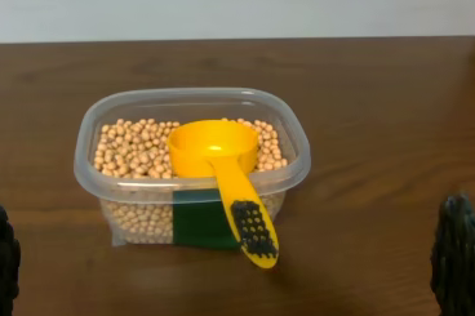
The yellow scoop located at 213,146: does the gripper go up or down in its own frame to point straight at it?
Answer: It's down in the gripper's frame.
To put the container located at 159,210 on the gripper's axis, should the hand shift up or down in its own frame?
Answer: It's down.
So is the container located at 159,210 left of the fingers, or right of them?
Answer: That's left.
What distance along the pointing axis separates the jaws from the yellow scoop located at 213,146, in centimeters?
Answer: Close to 20 centimeters.
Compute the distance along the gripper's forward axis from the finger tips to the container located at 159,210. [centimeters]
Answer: Looks like 15 centimeters.
